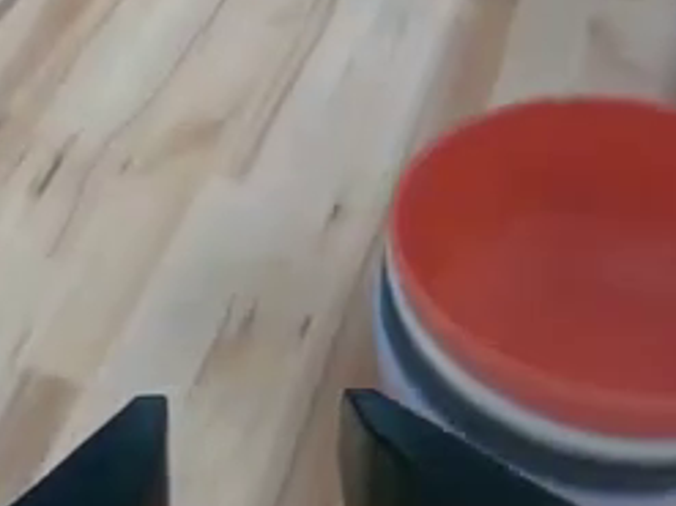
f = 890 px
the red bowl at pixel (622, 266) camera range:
38.9 cm
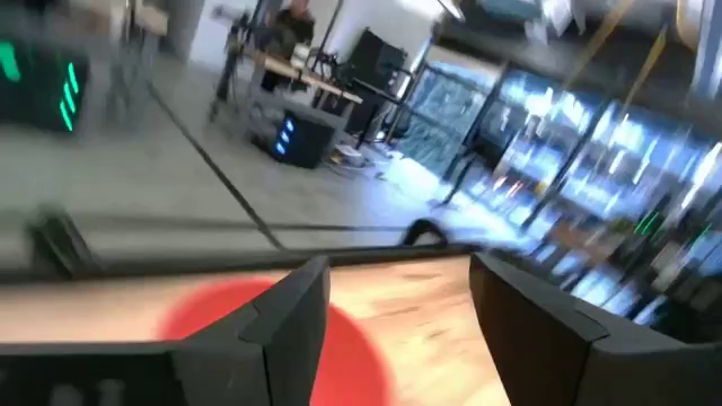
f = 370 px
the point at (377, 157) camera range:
508.5 cm
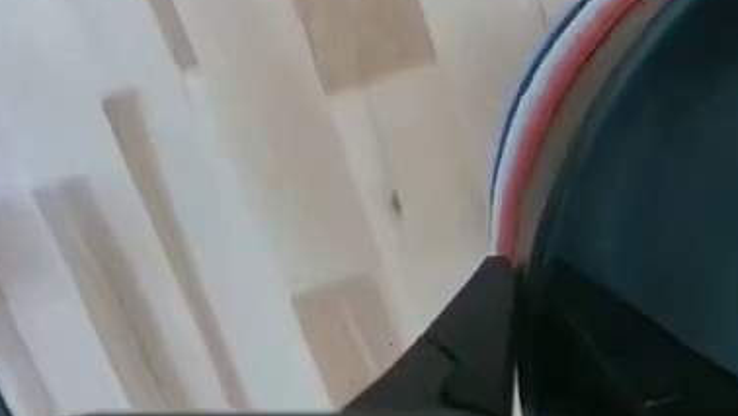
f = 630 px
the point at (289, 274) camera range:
27.1 cm
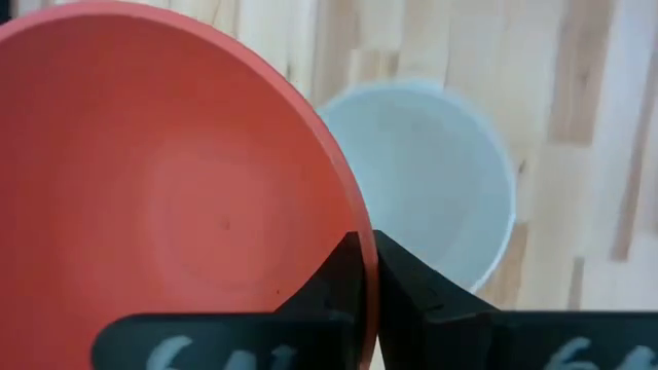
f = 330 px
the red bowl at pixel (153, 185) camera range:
13.9 cm
